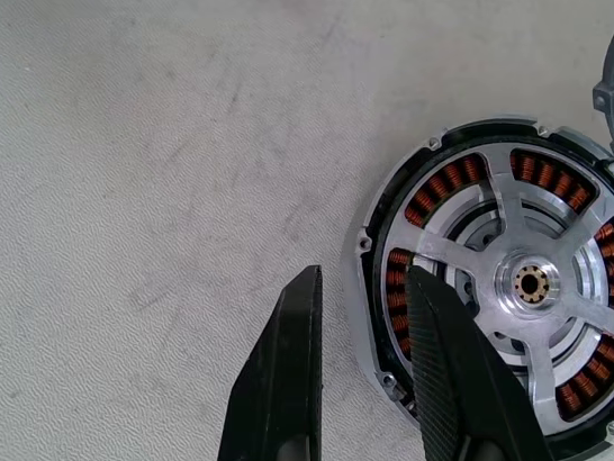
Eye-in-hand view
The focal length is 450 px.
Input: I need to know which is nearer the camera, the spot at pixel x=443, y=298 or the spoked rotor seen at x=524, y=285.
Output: the spot at pixel x=443, y=298
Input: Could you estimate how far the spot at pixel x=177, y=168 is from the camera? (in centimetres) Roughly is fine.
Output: ~14 cm
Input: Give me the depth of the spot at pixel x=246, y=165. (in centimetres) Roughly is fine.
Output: ~14 cm
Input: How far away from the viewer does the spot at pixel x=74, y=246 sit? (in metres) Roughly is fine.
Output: ~0.13 m
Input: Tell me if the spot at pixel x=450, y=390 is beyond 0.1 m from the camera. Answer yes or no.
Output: no
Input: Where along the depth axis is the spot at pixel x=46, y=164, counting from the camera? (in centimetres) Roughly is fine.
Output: ~13 cm
